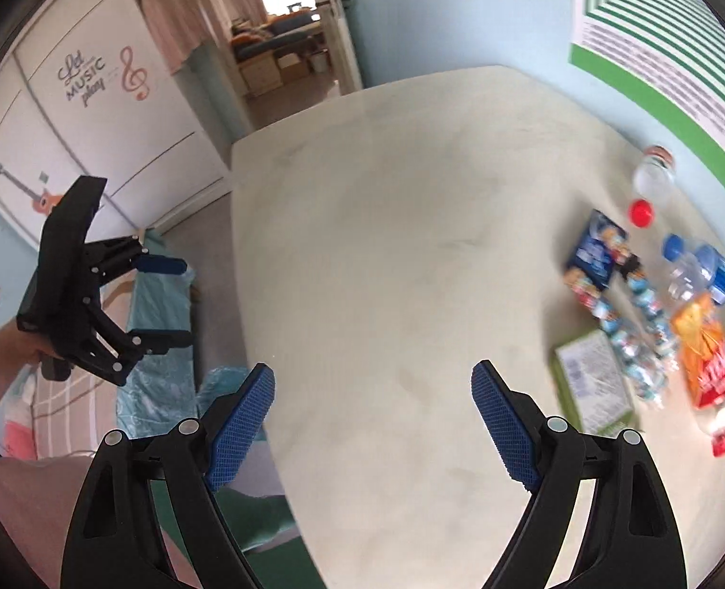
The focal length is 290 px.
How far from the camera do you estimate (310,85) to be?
2554 mm

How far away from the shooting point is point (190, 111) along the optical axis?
1188mm

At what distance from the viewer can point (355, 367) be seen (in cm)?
23.6

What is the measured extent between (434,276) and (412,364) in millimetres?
83

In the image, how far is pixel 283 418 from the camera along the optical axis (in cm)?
22.7

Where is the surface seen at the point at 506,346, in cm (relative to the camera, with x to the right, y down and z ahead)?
(11.7, 4.3, 21.7)

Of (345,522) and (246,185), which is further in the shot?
(246,185)

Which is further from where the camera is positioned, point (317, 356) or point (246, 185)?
point (246, 185)

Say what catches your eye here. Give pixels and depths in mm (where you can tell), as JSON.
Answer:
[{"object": "patterned bed", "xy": [154, 323]}, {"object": "pale counter", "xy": [393, 266], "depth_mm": 276}]

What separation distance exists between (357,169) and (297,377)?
26.9cm

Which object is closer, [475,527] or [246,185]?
[475,527]

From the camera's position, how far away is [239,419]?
81 millimetres

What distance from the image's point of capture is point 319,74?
8.972 ft

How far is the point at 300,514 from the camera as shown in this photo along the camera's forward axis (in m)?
0.183

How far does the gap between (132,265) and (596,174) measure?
1.854 feet

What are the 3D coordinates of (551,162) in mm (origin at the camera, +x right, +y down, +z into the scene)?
(255, -179, 306)

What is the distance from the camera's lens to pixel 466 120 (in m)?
0.380

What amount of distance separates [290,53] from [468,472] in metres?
4.016
